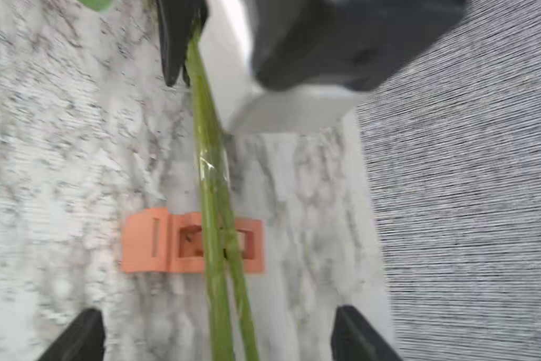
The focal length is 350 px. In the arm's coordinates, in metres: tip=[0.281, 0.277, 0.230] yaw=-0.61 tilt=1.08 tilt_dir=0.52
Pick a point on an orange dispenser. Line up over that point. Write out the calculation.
Orange dispenser: at (163, 238)
Spot straight below the gripper: (31, 320)
Gap right in the image ≈ 0.067 m
Gap up in the image ≈ 0.053 m
Image right, in the arm's axes = (cos(yaw), sin(yaw)) = (cos(-0.61), sin(-0.61)) = (0.820, -0.573)
Image up, in the arm's axes = (-sin(yaw), cos(yaw)) = (0.573, 0.820)
Move = gap right × image right + gap up × image up = 0.067 × (0.820, -0.573) + 0.053 × (0.573, 0.820) = (0.085, 0.005) m
New position = tip + move = (0.281, 0.277) + (0.085, 0.005) = (0.366, 0.282) m
Distance to move = √(0.085² + 0.005²) = 0.085 m
Lined up before moving (within 0.02 m)? 0.085 ≥ 0.02, so no
